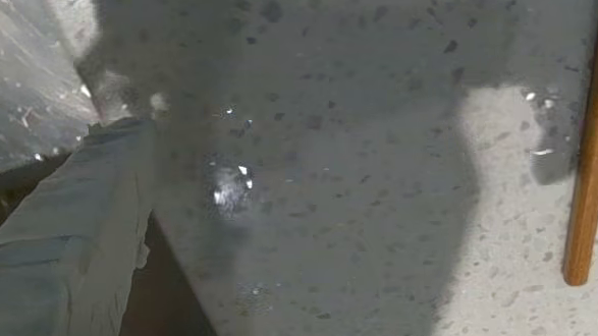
Of point (565, 77) and point (14, 28), the more distant from the viewpoint is point (14, 28).
Comparing point (279, 106) with point (266, 271), the object at greater depth is point (266, 271).
The z-distance from the camera to point (473, 204) is 18 cm.
